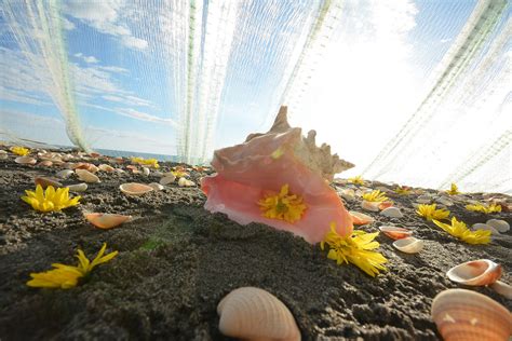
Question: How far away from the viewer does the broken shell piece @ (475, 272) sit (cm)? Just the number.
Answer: 30

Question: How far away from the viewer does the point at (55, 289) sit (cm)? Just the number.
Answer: 21

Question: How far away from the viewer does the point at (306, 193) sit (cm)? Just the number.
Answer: 34

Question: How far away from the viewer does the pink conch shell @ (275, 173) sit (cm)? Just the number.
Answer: 33

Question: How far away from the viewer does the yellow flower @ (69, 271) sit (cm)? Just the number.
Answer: 21

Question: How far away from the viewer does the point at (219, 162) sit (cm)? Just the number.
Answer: 36

